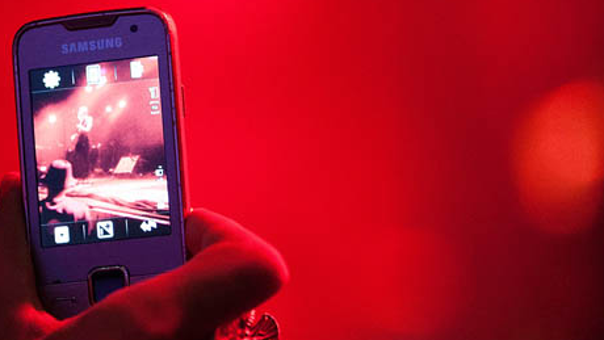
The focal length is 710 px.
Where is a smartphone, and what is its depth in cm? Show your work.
Location: (99, 152)
Endpoints: (96, 302), (104, 11)
Size in pixels = sqrt((104 - 96)^2 + (302 - 11)^2) = 291 px
Actual size ≈ 9.3 cm
Depth = focal length * actual size / size in pixels = 710 * 9.3 / 291 = 22.7 cm
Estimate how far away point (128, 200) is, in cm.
22.3
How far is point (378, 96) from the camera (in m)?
0.271
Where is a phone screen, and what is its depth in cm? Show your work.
Location: (100, 151)
Endpoints: (97, 62), (103, 239)
Size in pixels = sqrt((103 - 97)^2 + (239 - 62)^2) = 177 px
Actual size ≈ 5.6 cm
Depth = focal length * actual size / size in pixels = 710 * 5.6 / 177 = 22.5 cm
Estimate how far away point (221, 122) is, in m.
0.274
